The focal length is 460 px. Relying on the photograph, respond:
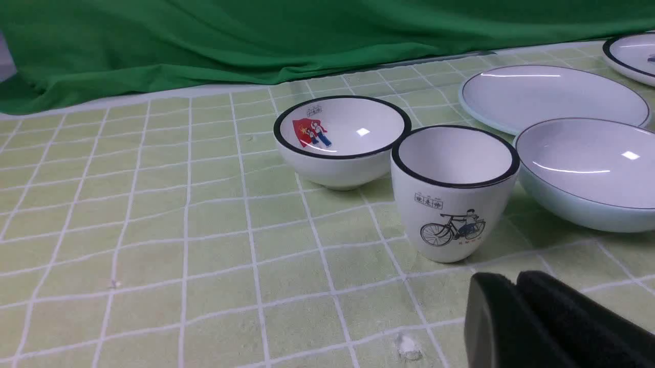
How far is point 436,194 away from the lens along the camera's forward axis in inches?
10.56

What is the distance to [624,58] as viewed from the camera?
1.835 ft

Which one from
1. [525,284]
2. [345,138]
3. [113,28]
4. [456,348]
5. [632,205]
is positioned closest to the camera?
[525,284]

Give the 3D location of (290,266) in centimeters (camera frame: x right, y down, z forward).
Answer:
(-2.6, 5.4, 32.2)

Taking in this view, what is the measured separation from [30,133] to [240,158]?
25.4cm

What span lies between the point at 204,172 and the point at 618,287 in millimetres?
335

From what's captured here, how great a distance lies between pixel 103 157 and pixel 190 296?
8.97 inches

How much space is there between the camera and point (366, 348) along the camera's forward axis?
0.266 meters

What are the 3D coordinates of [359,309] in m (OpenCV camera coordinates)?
(0.020, 0.075, 0.288)

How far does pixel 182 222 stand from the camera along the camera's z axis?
14.53 inches

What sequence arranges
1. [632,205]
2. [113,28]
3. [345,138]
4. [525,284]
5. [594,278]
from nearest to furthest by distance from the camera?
[525,284] → [594,278] → [632,205] → [345,138] → [113,28]

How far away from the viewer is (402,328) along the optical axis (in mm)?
275

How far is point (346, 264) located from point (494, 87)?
0.305m

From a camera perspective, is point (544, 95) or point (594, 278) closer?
point (594, 278)

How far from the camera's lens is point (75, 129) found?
511 mm

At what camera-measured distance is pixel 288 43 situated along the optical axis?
590 mm

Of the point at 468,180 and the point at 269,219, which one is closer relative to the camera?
the point at 468,180

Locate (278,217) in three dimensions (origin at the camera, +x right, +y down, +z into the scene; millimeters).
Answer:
(-40, 22, 367)

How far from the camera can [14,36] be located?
0.552 m

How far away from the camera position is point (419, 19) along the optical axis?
59.3 cm

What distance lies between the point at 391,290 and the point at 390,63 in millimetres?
395

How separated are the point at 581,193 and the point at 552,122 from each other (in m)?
0.062

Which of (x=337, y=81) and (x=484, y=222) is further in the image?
(x=337, y=81)
